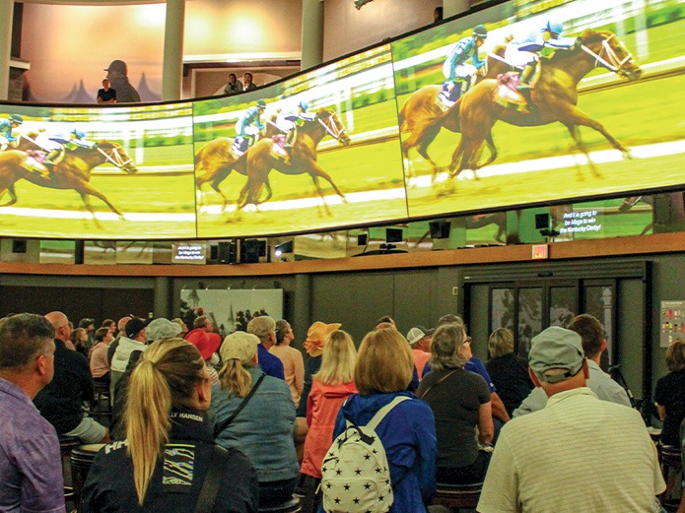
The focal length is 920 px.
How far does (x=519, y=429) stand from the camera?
2.70 m

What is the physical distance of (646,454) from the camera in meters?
2.71

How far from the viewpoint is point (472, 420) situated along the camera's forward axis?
476cm

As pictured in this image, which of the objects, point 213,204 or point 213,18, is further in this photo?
point 213,18

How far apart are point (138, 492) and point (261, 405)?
208cm

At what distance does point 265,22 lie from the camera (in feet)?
65.3

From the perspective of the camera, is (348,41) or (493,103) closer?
(493,103)

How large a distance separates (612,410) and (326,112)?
1050 centimetres

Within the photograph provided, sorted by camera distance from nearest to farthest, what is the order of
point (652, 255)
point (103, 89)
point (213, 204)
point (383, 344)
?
1. point (383, 344)
2. point (652, 255)
3. point (213, 204)
4. point (103, 89)

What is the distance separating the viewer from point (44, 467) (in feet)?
9.51

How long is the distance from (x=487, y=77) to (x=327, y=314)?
5.00m

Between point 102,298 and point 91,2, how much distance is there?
21.3ft

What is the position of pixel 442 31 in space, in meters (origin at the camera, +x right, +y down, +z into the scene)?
(1.16, -2.62, 10.64)

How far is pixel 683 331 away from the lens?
8.43 meters

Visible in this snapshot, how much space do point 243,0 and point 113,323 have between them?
874 cm

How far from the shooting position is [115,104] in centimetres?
1614

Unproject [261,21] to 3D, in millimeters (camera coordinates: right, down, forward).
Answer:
(-1745, -5096, 19913)

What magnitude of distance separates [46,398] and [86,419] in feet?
1.64

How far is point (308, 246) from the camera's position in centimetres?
1413

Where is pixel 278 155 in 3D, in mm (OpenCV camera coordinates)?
(-966, -1535, 13937)

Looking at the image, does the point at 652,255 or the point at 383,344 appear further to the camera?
the point at 652,255

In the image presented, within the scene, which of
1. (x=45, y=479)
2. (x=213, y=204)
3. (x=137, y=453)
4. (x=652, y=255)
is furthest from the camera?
(x=213, y=204)

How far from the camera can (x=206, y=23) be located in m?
20.4
